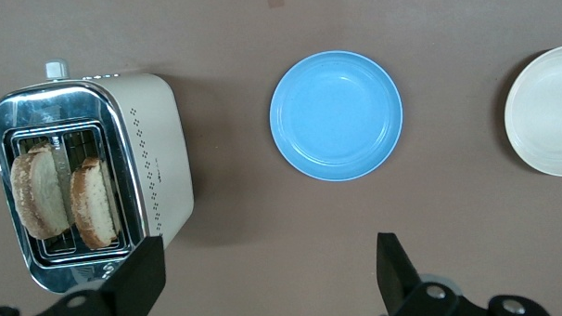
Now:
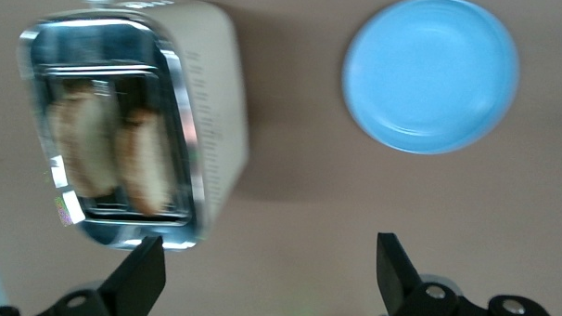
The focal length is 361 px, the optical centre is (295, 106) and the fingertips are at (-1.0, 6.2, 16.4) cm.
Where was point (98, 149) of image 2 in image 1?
[51, 194]
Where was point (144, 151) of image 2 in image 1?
[90, 189]
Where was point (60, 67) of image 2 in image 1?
[21, 130]
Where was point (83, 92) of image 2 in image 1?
[39, 147]
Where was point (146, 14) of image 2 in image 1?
[92, 81]
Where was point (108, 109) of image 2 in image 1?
[60, 160]
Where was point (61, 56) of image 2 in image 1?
[21, 120]
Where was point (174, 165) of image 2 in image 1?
[118, 205]
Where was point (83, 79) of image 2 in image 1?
[41, 137]
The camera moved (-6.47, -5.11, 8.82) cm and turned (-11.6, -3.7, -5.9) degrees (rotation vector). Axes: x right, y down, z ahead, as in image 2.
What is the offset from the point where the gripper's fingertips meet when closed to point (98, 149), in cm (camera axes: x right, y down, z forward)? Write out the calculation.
Same point in image 1: (51, 194)
Lens distortion: small
Corrected for the turn = (51, 194) rotated by (11.6, 3.7, 5.9) degrees = (85, 95)
Shift in y = 95 - 149 = -54 px
Pixels from centre = 95 - 106 = -11 px
Depth = (focal length * move down - pixels from centre * move ahead) / shift = (361 * (-5.11) - (-11) * 8.82) / (-54) = (-1844.71 - (-97.02)) / (-54) = -1747.69 / (-54) = 32.4 cm
Right of the camera ≈ -17.9 cm
Down from the camera ≈ 3.9 cm
From the fingertips = (right, down, depth) - fingertips = (-17.9, 3.9, 32.4) - (-1.0, 6.2, 16.4) = (-16.9, -2.3, 16.0) cm
If I closed now, would that point be between the fingertips? no
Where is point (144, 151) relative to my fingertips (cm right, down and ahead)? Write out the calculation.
Same point in image 1: (90, 189)
Lens distortion: small
Corrected for the turn = (90, 189) rotated by (11.6, 3.7, 5.9) degrees = (120, 94)
Shift in y = 94 - 151 = -57 px
Pixels from centre = 94 - 106 = -12 px
Depth = (focal length * move down - pixels from centre * move ahead) / shift = (361 * (-5.11) - (-12) * 8.82) / (-57) = (-1844.71 - (-105.84)) / (-57) = -1738.87 / (-57) = 30.5 cm
Right of the camera ≈ -12.9 cm
Down from the camera ≈ 3.8 cm
From the fingertips = (right, down, depth) - fingertips = (-12.9, 3.8, 30.5) - (-1.0, 6.2, 16.4) = (-11.9, -2.4, 14.1) cm
If I closed now, would that point be between the fingertips? no
